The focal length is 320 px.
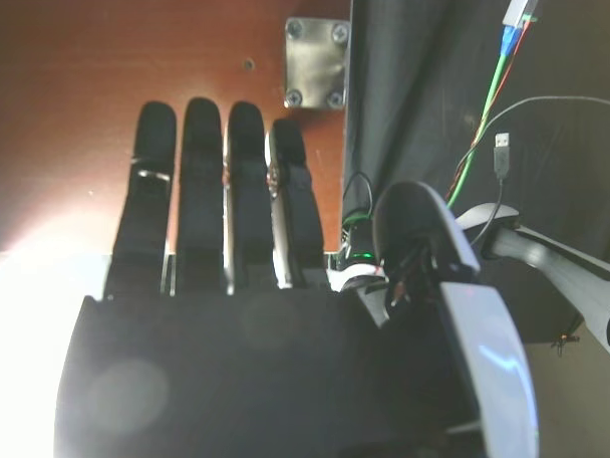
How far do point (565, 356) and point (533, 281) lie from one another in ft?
1.614

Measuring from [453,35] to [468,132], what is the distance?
0.633ft

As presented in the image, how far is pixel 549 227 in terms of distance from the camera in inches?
32.09

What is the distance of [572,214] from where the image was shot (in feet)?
2.612

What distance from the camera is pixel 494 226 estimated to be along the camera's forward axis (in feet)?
1.597

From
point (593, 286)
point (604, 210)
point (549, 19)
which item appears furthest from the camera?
point (604, 210)

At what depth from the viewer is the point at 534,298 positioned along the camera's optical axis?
0.931m

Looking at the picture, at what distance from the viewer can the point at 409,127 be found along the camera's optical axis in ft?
2.247

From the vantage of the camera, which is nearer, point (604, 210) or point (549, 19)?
point (549, 19)

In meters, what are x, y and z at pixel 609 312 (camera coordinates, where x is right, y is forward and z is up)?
(0.356, 0.341, -0.096)

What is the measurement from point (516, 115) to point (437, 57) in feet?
0.723

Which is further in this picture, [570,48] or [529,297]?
[529,297]

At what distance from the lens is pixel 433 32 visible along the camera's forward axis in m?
0.583

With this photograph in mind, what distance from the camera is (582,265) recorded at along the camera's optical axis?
394 mm

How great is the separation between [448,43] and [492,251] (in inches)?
15.37

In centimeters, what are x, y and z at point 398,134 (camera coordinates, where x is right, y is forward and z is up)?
(20.2, 69.5, 20.3)

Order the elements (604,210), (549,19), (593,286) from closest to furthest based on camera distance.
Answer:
(593,286) < (549,19) < (604,210)

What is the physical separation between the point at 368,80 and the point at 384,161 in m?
0.174

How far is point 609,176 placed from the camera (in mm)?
741

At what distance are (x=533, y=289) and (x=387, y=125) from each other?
2.257ft

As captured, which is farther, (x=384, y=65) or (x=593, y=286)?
(x=384, y=65)

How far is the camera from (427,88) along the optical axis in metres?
0.639

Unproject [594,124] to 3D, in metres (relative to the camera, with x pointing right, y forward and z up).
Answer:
(0.642, 0.676, 0.235)
